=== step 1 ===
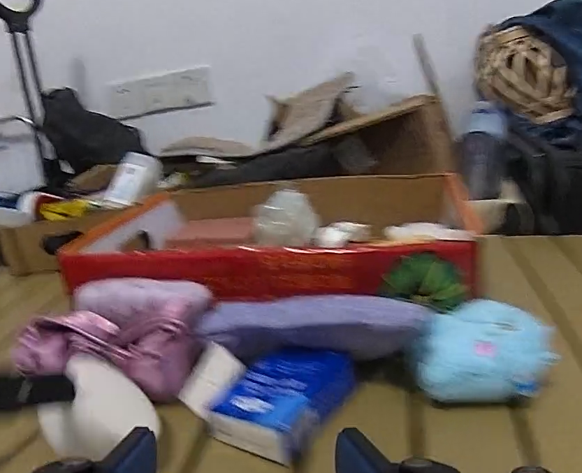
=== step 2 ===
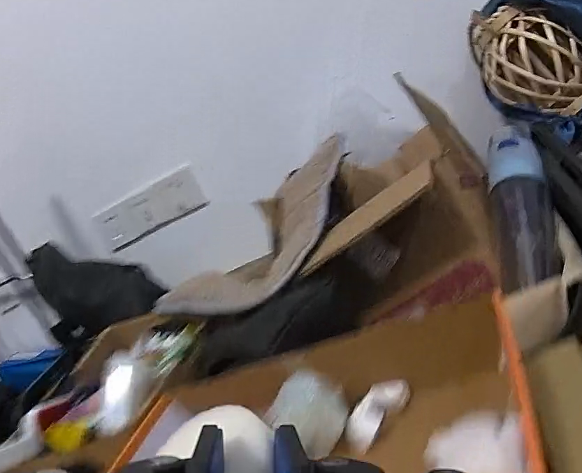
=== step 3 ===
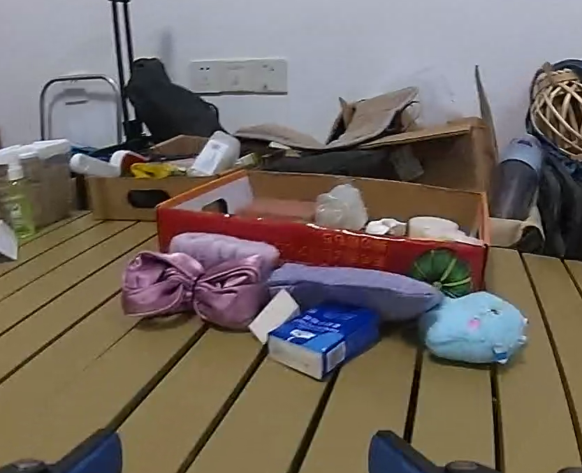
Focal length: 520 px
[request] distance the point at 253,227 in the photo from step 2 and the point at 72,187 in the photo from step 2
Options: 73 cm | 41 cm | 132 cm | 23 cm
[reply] 41 cm
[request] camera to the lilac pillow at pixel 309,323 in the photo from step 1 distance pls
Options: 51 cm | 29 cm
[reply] 29 cm
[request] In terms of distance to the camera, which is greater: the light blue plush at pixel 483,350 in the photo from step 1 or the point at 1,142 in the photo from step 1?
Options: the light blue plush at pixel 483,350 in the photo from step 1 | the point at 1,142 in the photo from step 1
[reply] the point at 1,142 in the photo from step 1
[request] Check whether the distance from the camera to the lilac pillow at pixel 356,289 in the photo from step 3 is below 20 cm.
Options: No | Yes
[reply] No
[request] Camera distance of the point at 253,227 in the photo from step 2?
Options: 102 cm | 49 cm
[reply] 102 cm
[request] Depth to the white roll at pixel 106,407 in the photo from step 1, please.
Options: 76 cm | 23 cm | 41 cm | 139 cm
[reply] 23 cm
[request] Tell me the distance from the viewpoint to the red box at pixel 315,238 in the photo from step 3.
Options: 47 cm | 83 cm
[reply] 47 cm
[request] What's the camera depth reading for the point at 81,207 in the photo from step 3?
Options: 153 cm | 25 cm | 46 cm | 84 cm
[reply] 84 cm
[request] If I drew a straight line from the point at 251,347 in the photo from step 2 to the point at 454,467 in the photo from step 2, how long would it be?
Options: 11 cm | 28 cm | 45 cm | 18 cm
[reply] 28 cm
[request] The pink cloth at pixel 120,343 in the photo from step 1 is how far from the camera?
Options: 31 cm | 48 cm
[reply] 31 cm
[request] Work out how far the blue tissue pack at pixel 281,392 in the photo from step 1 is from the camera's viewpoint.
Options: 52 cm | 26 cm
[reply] 26 cm
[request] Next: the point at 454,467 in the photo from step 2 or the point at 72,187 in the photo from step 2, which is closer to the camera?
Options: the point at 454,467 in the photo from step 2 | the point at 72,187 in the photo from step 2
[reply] the point at 454,467 in the photo from step 2
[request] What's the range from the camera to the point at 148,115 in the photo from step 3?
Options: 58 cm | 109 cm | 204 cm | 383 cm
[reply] 109 cm
